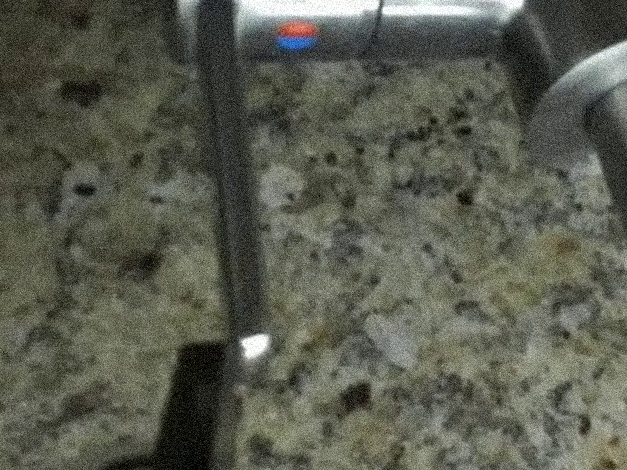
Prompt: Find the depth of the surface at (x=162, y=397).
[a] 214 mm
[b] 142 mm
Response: [a] 214 mm

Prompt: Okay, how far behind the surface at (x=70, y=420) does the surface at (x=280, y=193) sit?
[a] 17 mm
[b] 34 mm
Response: [b] 34 mm

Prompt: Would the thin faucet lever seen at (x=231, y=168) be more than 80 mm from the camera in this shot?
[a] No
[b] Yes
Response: [b] Yes

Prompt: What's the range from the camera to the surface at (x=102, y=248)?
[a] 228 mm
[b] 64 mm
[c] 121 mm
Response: [a] 228 mm

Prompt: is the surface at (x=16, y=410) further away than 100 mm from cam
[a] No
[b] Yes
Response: [b] Yes

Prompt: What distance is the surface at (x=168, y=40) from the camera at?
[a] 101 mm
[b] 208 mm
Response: [b] 208 mm

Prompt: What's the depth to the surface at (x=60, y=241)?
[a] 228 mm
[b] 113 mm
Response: [a] 228 mm

